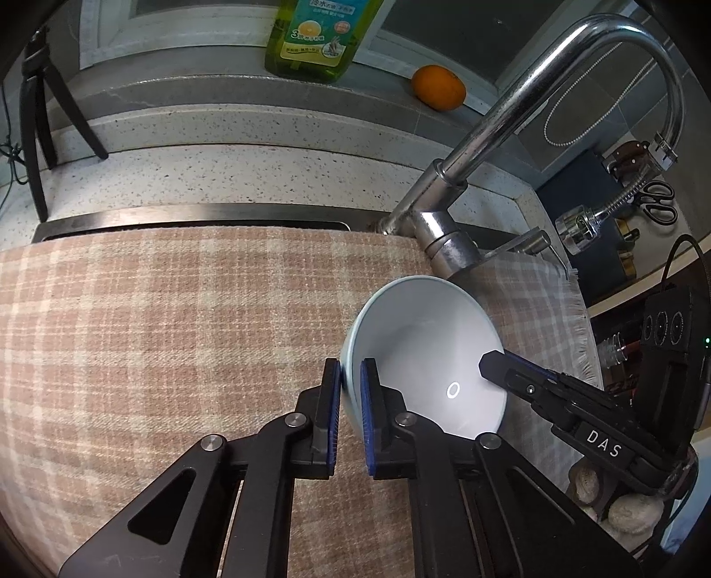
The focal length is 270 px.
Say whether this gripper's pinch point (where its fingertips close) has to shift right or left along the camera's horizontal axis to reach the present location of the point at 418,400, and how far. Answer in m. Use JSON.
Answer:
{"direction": "right", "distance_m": 0.043}

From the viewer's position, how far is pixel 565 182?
38.4 cm

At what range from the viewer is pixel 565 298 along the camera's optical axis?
345 mm

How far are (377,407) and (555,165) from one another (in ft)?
1.860

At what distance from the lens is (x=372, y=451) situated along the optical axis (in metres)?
0.070

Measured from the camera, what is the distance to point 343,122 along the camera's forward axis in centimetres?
27.1

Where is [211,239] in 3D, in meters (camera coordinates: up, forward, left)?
(0.040, 0.176, 0.100)

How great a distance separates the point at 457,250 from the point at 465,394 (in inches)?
4.43

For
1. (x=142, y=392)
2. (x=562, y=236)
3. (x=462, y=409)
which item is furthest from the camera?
(x=562, y=236)

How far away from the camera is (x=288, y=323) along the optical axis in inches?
6.86

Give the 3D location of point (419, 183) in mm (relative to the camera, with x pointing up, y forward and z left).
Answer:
(93, 211, -58)

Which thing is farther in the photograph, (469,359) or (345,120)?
(345,120)

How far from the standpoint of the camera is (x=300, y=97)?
235 millimetres

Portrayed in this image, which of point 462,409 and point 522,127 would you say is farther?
point 522,127

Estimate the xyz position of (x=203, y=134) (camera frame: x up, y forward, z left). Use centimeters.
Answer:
(17.8, 23.1, 16.2)

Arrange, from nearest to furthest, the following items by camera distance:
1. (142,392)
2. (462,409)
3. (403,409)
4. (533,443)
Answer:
1. (403,409)
2. (142,392)
3. (462,409)
4. (533,443)

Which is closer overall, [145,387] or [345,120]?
[145,387]

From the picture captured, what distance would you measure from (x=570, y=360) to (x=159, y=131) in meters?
0.604

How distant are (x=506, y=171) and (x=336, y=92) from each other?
32.9 centimetres

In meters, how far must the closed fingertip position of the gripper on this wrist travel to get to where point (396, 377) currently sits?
0.040

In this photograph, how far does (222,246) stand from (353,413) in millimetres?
142

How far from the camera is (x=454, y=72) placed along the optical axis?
0.338 meters

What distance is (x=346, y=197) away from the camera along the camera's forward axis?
0.934 ft

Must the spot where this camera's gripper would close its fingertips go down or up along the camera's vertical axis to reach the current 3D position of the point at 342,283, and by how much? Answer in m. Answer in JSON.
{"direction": "up", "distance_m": 0.043}

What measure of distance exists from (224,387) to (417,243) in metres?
0.195

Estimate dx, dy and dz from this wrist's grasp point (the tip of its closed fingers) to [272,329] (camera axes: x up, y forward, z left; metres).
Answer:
(0.013, 0.038, 0.049)

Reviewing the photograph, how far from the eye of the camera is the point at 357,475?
0.489ft
